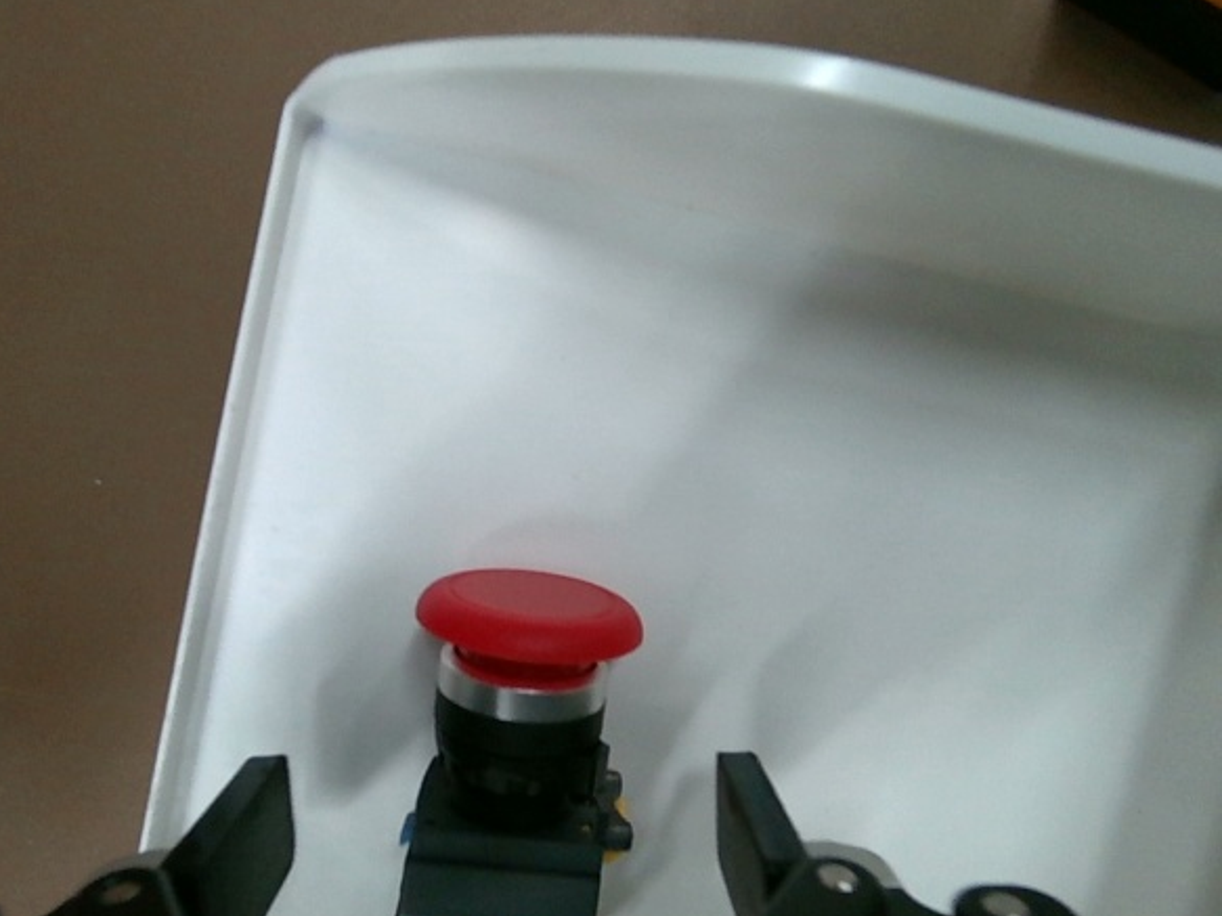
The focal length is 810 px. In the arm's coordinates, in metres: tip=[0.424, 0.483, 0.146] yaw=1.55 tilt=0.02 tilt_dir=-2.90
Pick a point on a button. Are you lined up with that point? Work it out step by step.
Button: at (525, 696)
Spot straight below the gripper: (502, 776)
Gap right in the image ~ 0.005 m
Gap up in the image ~ 0.028 m
Image right, in the arm's axes = (cos(yaw), sin(yaw)) = (cos(1.55), sin(1.55)) = (0.021, 1.000)
Image up, in the arm's axes = (-sin(yaw), cos(yaw)) = (-1.000, 0.021)
Move = gap right * image right + gap up * image up = 0.005 * (0.021, 1.000) + 0.028 * (-1.000, 0.021) = (-0.028, 0.006) m
Goal = tip + move = (0.424, 0.483) + (-0.028, 0.006) = (0.396, 0.489) m
Distance to move = sqrt((-0.028)**2 + 0.006**2) = 0.029 m
Lined up (within 0.02 m)? 0.029 >= 0.02, so no
